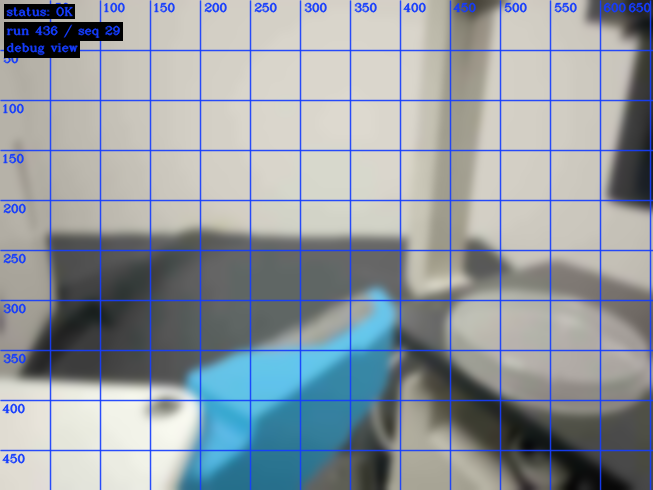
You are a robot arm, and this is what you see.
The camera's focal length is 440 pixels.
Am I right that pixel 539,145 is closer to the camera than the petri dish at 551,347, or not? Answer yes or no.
no
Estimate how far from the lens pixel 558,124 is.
853 mm
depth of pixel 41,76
916 mm
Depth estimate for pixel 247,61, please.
880 mm
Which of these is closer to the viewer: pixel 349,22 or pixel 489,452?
pixel 489,452
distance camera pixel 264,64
880 mm
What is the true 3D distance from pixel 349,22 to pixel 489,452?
794 mm
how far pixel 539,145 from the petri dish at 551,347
760 mm
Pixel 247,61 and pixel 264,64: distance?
35 mm
